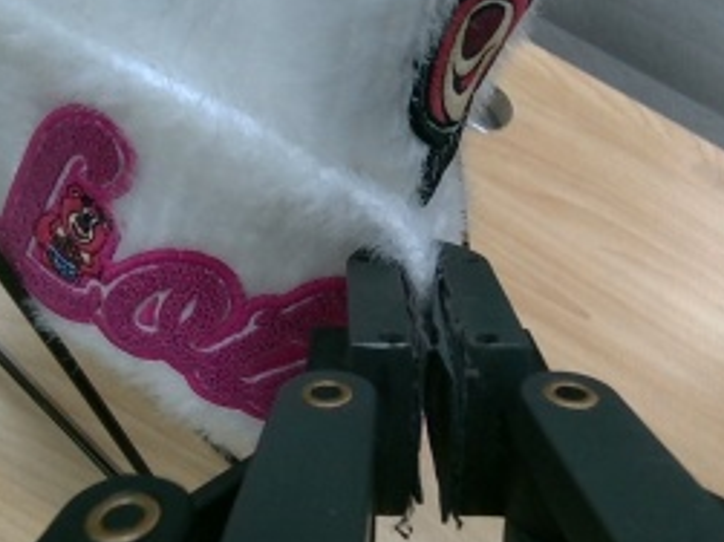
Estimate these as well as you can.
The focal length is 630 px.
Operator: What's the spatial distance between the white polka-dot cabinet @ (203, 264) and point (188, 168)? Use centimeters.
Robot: No white polka-dot cabinet in this image
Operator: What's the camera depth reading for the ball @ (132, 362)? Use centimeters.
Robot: Can't see any ball
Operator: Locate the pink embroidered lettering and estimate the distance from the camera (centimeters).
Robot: (168, 298), 11 cm
